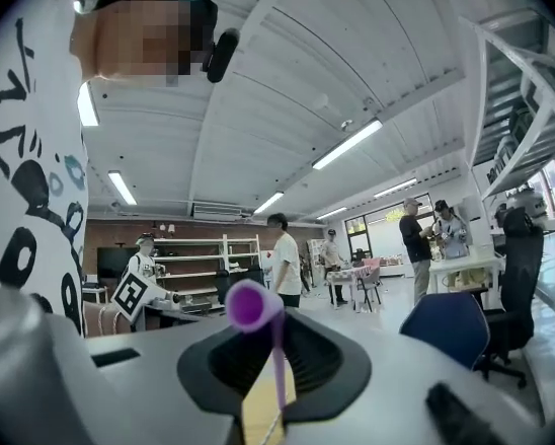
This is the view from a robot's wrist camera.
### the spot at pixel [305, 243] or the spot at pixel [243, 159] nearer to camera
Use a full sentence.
Of the spot at pixel [305, 243] and the spot at pixel [243, 159], the camera is closer to the spot at pixel [243, 159].

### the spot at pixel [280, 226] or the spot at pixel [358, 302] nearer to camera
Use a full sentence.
Of the spot at pixel [280, 226] and the spot at pixel [358, 302], the camera is closer to the spot at pixel [280, 226].

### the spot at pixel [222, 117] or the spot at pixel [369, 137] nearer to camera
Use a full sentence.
Of the spot at pixel [222, 117] and the spot at pixel [369, 137], the camera is closer to the spot at pixel [222, 117].

